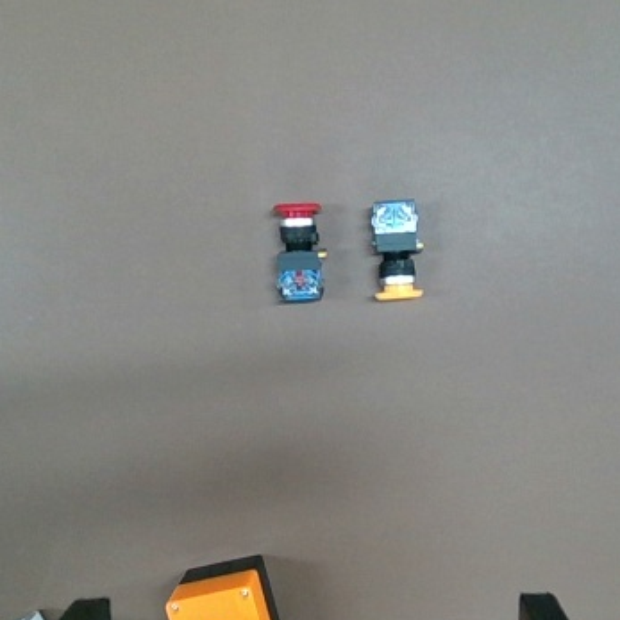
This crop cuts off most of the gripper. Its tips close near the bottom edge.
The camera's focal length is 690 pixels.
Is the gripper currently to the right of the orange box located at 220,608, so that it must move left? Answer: yes
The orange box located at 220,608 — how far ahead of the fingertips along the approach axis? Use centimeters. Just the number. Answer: 37.1
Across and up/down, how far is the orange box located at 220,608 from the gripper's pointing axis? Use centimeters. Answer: 9.9 left, 18.6 down
